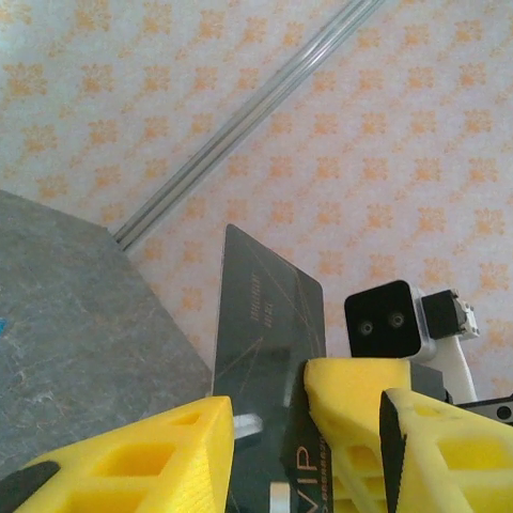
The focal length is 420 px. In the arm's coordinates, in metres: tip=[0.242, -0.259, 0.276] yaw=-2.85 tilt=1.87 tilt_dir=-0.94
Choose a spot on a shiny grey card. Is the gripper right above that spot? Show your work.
Shiny grey card: pixel (271, 328)
Going straight down, the gripper lands at: (250, 470)
Error right in the picture: about -0.018 m, ignoring height (the point only appears right of the landing spot because of the viewpoint)
Error up in the picture: about 0.028 m
Picture right, in the arm's axes = (cos(yaw), sin(yaw)) = (cos(-2.85), sin(-2.85)) = (-0.958, -0.287)
Picture up, in the arm's axes = (-sin(yaw), cos(yaw)) = (0.287, -0.958)
Move = error right * picture right + error up * picture up = -0.018 * (-0.958, -0.287) + 0.028 * (0.287, -0.958) = (0.025, -0.022) m
Goal = tip + move = (0.242, -0.259) + (0.025, -0.022) = (0.267, -0.281) m
Length of the move = sqrt(0.025^2 + (-0.022)^2) = 0.033 m
Lined up (within 0.02 m)? 0.033 >= 0.02, so no
